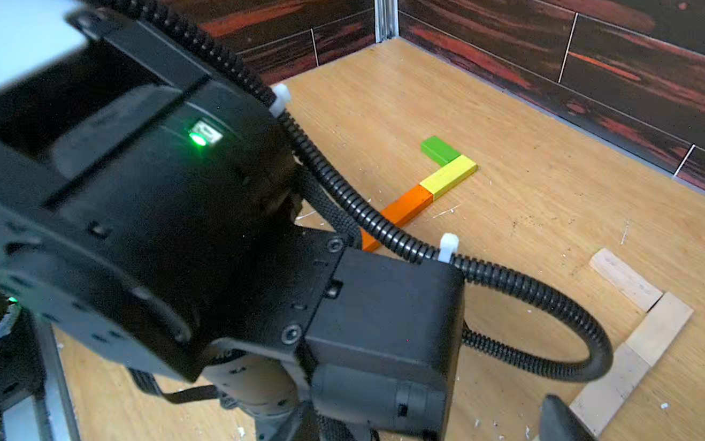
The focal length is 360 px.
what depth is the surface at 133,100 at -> 107 mm.
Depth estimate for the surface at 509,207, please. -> The depth is 460 mm.
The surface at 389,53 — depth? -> Roughly 765 mm from the viewpoint.
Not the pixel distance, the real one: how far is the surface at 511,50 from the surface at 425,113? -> I'd say 200 mm.
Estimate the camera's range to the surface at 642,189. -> Its depth is about 449 mm.
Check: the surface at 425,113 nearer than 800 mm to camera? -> Yep.
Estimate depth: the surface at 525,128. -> I'd say 566 mm.
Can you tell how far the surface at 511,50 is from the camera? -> It's roughly 615 mm from the lens.
